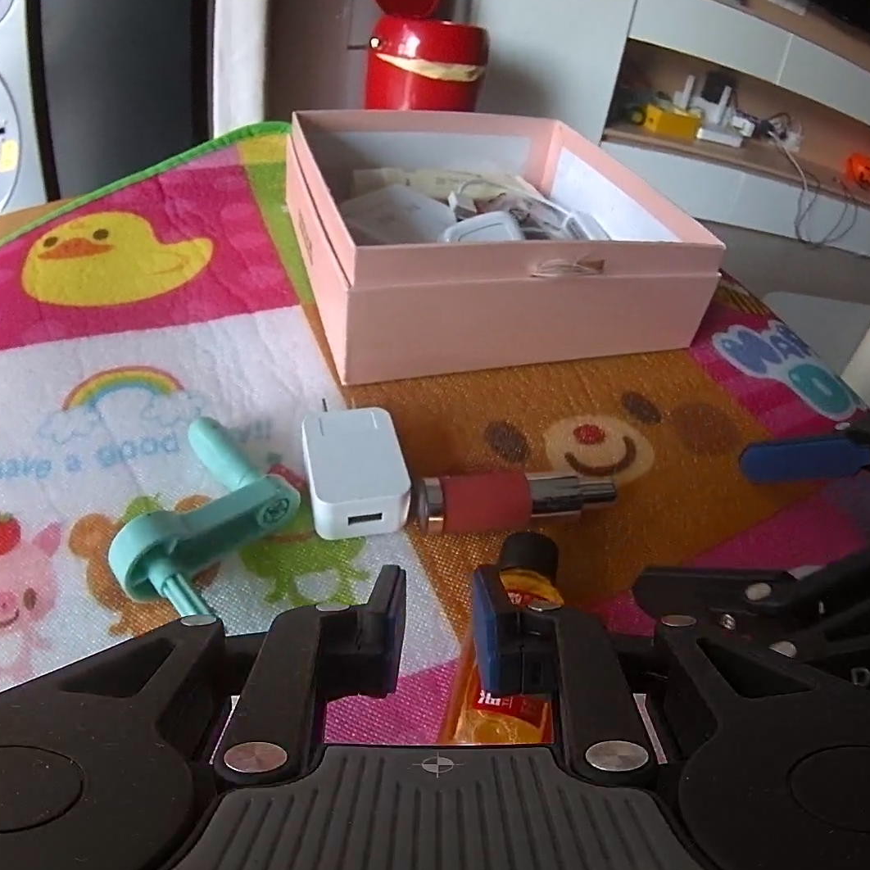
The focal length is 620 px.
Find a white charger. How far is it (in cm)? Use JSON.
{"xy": [358, 476], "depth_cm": 21.1}
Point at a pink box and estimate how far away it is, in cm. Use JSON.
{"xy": [472, 305], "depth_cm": 26.5}
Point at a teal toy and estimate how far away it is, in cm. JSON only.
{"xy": [157, 554], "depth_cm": 17.5}
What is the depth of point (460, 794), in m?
0.06
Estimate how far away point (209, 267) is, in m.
0.33
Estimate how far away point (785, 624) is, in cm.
14.0
